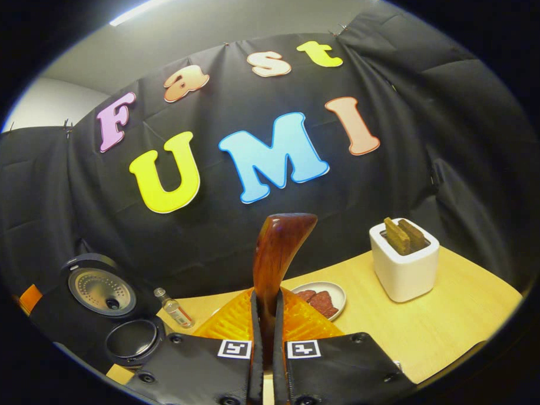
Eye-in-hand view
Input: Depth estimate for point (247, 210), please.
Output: 73.2 cm
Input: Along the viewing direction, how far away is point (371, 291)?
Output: 42.4 cm
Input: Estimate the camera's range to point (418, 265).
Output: 27.9 cm
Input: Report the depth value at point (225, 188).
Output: 72.2 cm
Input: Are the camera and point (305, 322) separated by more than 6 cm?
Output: yes
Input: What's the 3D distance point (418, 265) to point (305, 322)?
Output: 35.8 cm
